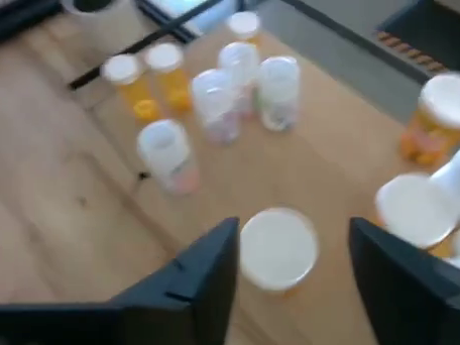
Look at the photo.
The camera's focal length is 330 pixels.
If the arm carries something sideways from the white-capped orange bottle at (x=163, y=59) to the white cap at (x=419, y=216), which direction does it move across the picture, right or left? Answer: right
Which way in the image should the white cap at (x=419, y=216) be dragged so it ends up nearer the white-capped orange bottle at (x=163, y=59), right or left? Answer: left
